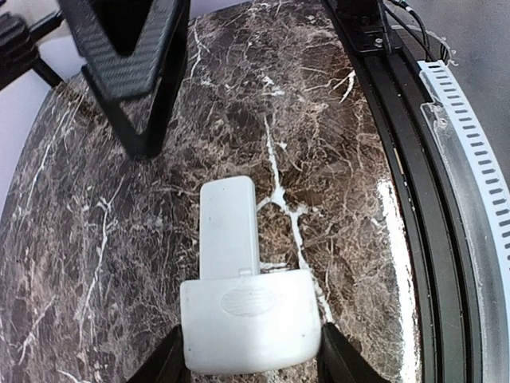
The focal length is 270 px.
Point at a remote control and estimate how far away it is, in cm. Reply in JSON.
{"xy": [229, 224], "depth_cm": 24.3}
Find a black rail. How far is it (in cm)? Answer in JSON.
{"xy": [398, 159], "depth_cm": 24.4}
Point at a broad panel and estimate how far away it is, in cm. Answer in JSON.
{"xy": [251, 315], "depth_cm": 8.8}
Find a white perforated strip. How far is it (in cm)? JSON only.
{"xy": [470, 144], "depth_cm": 21.6}
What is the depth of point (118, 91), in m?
0.074
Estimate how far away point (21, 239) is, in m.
0.366
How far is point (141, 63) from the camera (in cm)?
7.6
